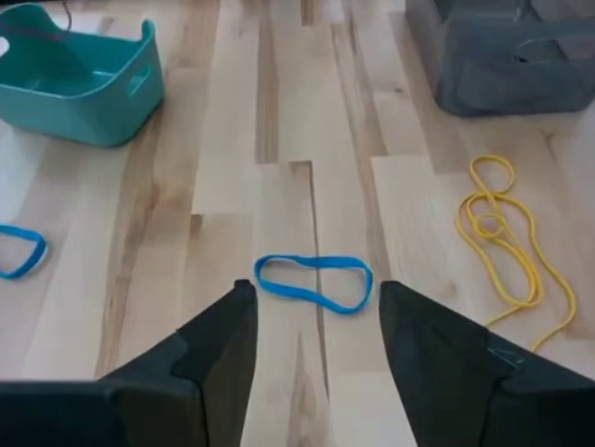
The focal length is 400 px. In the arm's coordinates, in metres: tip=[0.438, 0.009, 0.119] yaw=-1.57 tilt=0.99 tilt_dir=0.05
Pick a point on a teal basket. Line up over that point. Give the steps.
Teal basket: pixel (72, 86)
Going straight down, the gripper lands at: (320, 405)
Offset right in the image ~ -0.219 m
Offset up in the image ~ 0.279 m
Image right, in the arm's axes = (cos(yaw), sin(yaw)) = (cos(-1.57), sin(-1.57)) = (0.001, -1.000)
Image up, in the arm's axes = (-sin(yaw), cos(yaw)) = (1.000, 0.001)
Move = offset right * image right + offset up * image up = -0.219 * (0.001, -1.000) + 0.279 * (1.000, 0.001) = (0.279, 0.219) m
Goal = tip + move = (0.438, 0.009) + (0.279, 0.219) = (0.717, 0.228) m
Distance to move = sqrt(0.279**2 + 0.219**2) = 0.355 m
Already lined up (within 0.02 m)? 0.355 >= 0.02, so no
